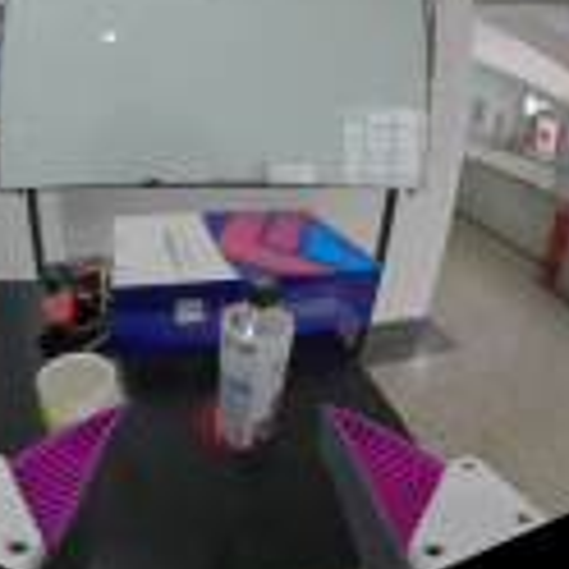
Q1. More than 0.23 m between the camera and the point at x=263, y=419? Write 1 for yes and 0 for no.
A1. 1

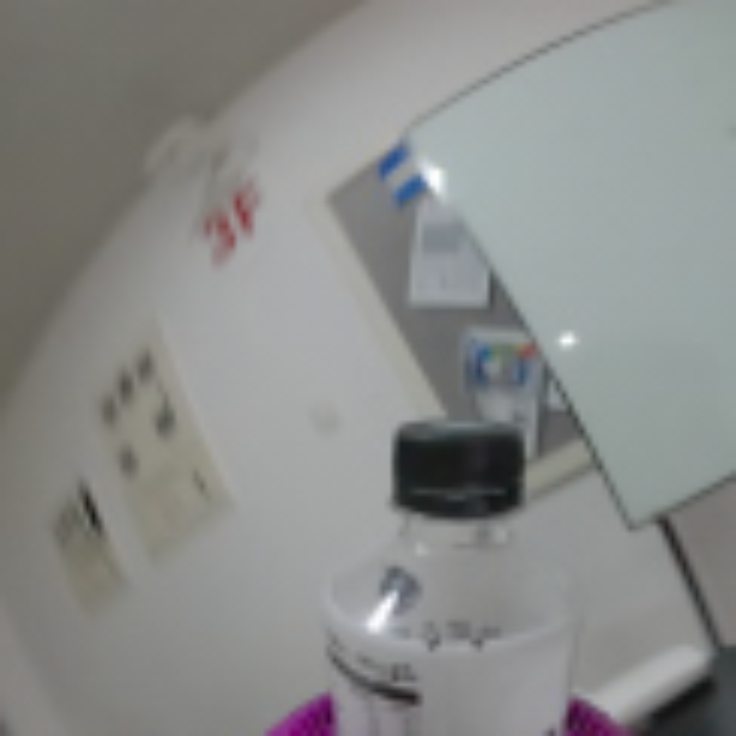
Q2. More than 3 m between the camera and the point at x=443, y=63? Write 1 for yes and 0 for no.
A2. 0

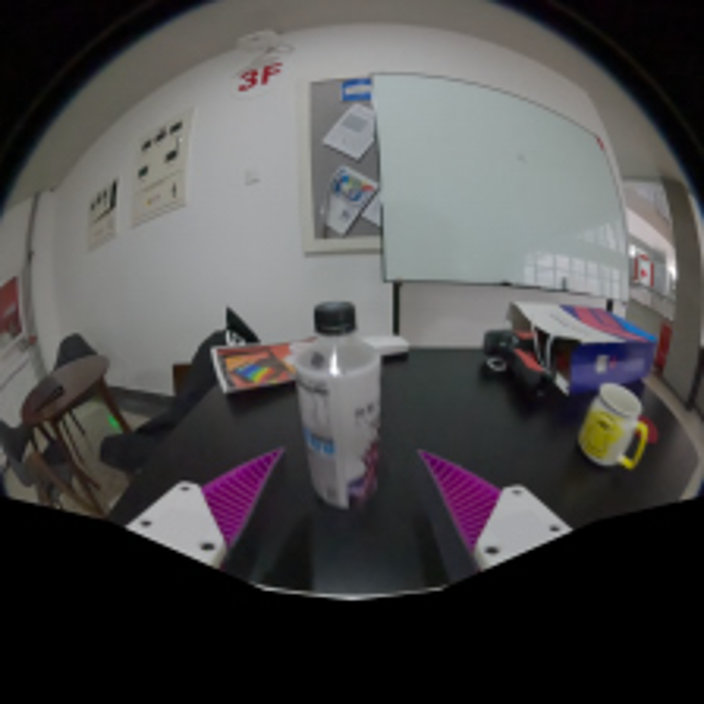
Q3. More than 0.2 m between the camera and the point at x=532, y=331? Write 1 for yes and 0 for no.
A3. 1

